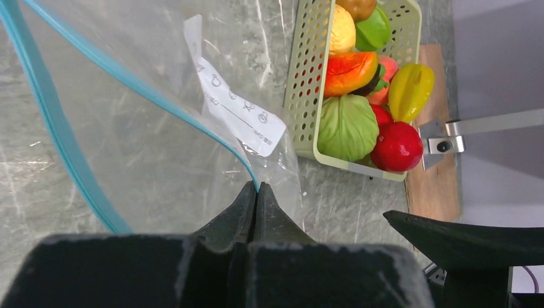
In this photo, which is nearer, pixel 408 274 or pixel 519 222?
pixel 408 274

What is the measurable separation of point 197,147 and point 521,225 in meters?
0.83

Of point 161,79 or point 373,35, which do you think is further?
point 373,35

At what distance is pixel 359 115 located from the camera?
355mm

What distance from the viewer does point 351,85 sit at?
1.140ft

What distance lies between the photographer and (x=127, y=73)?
0.903 feet

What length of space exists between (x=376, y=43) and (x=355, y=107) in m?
0.17

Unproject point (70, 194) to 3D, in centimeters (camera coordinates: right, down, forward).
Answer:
(-18.4, 3.6, 25.1)

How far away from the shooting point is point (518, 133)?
2.189 feet

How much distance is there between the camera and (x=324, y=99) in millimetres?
385

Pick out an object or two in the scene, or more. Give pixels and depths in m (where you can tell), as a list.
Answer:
- green cabbage [346, 125]: 0.353 m
- yellow pepper [410, 89]: 0.403 m
- clear zip-top bag [141, 128]
- red apple [398, 146]: 0.374 m

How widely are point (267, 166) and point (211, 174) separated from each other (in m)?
0.08

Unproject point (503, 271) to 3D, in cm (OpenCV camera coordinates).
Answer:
(17.4, 8.6, 20.5)

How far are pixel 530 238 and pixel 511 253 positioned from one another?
0.02 metres

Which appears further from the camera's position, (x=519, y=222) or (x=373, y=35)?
(x=519, y=222)

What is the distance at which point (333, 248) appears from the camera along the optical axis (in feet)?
0.11

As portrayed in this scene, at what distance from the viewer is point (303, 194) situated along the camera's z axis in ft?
1.37

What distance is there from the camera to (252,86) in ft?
1.19
